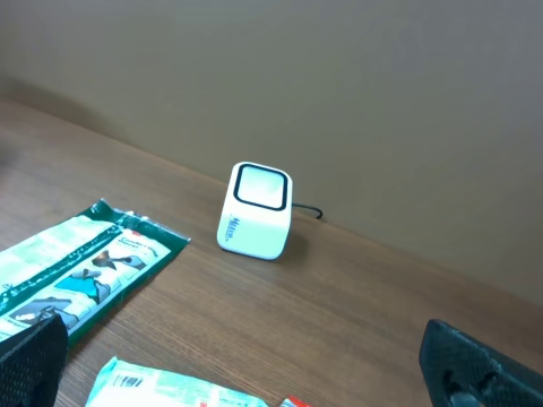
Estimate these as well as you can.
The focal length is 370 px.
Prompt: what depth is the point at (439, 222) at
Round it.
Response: around 60 centimetres

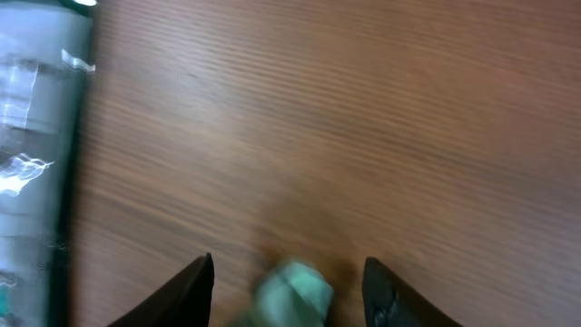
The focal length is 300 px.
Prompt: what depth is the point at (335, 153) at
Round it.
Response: around 11 centimetres

